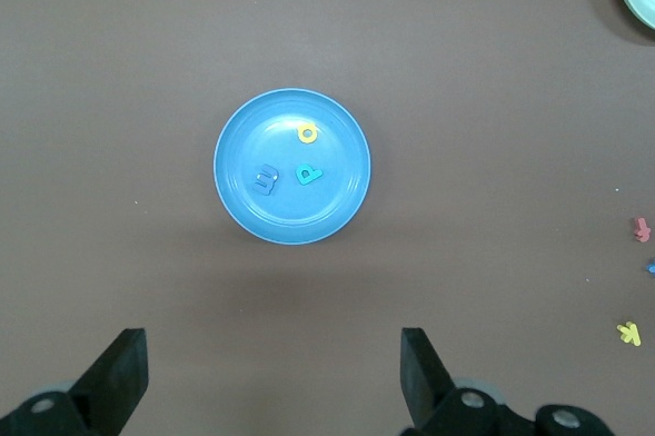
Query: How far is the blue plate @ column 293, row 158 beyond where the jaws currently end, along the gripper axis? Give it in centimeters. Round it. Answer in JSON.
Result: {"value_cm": 40}
